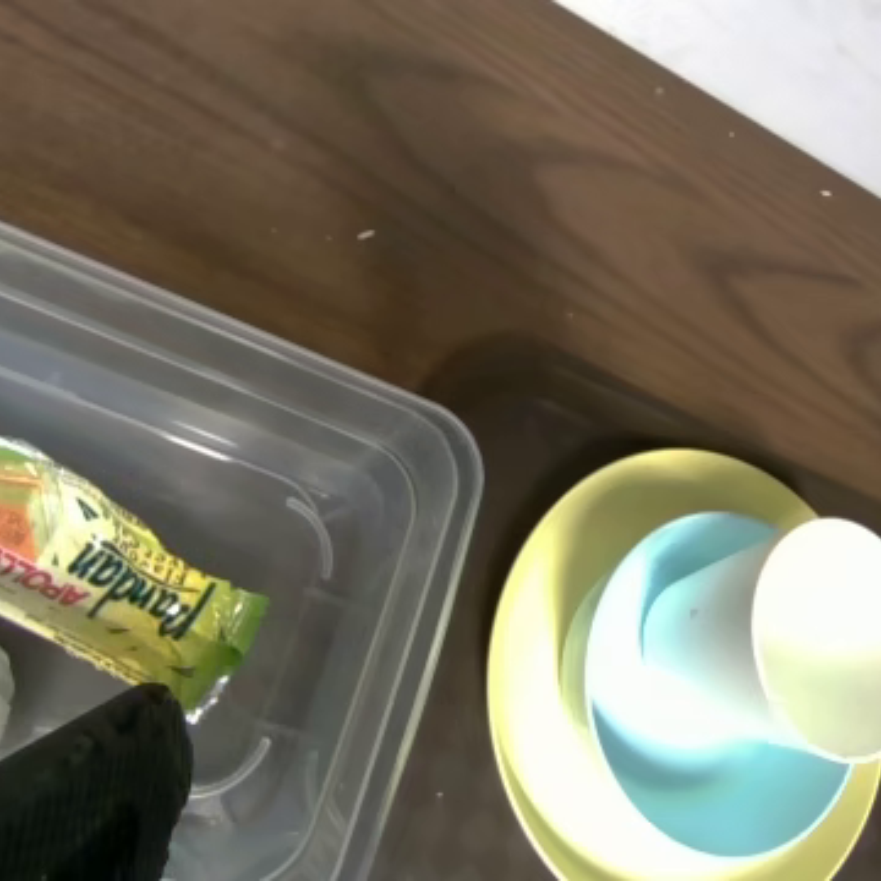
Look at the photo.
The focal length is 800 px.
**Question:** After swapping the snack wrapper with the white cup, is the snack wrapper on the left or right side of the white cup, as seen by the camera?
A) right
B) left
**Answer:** A

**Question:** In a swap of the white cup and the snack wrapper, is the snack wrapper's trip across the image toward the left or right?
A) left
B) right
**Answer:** B

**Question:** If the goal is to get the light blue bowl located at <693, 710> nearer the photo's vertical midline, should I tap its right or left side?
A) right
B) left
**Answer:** A

